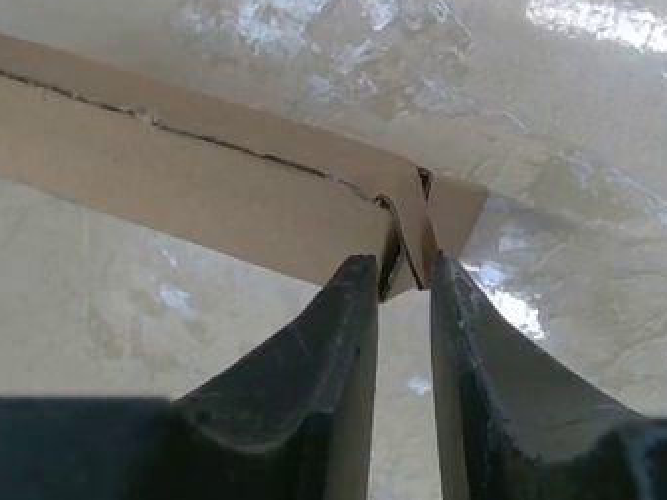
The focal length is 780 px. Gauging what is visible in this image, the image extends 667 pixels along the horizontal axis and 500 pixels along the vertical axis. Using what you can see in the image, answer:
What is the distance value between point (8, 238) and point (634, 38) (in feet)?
0.91

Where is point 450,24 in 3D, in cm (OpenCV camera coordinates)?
(4.4, -8.5, 28.4)

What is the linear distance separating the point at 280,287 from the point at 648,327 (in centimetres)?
14.4

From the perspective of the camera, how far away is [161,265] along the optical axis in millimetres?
338

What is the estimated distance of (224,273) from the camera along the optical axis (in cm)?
33.0

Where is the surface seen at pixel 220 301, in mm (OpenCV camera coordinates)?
(-46, 21, 332)

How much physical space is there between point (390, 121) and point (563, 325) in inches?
3.98

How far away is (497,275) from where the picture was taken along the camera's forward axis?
0.966 ft

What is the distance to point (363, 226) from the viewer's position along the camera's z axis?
0.17 metres

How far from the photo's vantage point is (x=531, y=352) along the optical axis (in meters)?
0.10

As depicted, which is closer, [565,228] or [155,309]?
[565,228]

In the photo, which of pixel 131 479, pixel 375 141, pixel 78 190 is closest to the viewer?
pixel 131 479

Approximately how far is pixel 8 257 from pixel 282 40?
16.0cm

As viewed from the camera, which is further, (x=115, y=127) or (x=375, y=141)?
(x=375, y=141)

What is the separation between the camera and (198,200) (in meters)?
0.18

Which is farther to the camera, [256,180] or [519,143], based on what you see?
[519,143]

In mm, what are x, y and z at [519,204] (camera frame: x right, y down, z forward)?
(70, -17, 287)

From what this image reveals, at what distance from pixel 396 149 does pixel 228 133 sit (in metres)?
0.13

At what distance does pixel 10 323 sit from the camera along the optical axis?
36.5 cm

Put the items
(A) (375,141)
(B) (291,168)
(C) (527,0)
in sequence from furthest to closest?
(A) (375,141), (C) (527,0), (B) (291,168)

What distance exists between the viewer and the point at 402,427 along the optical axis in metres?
0.32

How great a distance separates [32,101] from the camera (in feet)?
0.62

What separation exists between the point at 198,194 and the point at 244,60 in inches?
5.64
